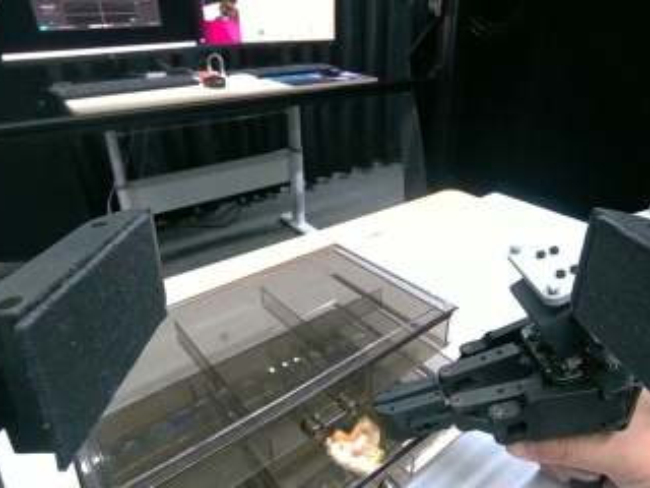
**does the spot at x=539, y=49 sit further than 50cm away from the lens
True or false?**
True.

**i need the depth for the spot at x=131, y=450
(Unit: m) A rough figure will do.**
Estimated at 0.21m.

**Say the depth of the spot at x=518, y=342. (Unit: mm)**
Looks like 264mm.

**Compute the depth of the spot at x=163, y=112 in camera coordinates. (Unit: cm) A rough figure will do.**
The depth is 112cm.

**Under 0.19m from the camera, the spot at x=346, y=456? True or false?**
False.

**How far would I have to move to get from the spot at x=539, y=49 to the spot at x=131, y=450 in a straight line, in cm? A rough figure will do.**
roughly 142cm

